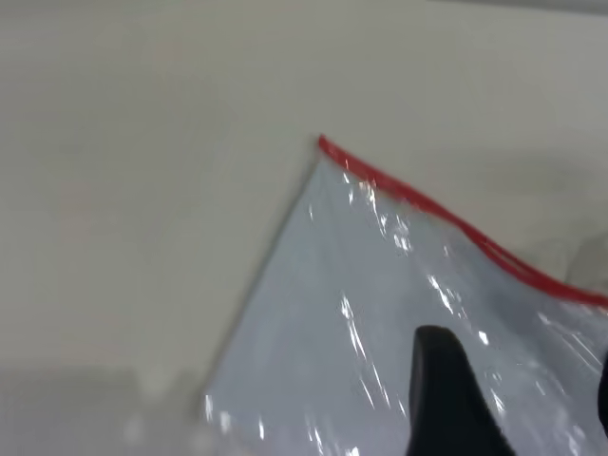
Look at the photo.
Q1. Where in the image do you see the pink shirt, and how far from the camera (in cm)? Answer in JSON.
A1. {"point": null, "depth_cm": null}

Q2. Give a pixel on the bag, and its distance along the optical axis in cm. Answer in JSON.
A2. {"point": [360, 313], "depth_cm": 45.8}

